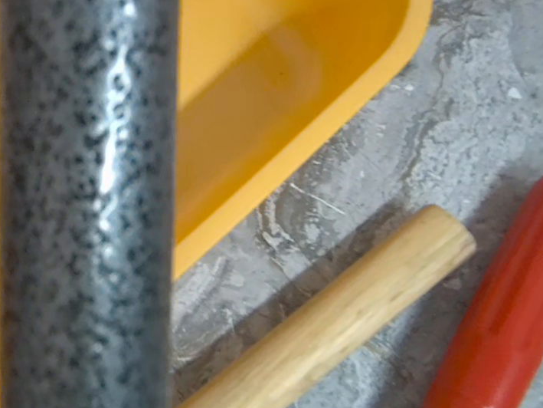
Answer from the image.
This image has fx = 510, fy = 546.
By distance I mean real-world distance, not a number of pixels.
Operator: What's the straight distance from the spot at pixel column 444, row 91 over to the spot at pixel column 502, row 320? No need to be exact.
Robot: roughly 10 cm
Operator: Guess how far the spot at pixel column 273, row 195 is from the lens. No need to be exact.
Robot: The camera is 26 cm from the spot at pixel column 273, row 195.
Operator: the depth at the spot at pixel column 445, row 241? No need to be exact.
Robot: The depth is 25 cm.
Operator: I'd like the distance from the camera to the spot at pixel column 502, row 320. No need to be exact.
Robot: 24 cm or so.
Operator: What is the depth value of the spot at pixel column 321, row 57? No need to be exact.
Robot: 27 cm.
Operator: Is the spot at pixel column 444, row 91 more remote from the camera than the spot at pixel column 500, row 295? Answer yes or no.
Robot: yes
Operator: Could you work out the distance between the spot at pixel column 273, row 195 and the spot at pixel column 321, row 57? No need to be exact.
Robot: Estimated: 7 cm.
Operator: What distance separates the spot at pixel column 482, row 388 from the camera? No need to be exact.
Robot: The spot at pixel column 482, row 388 sits about 23 cm away.
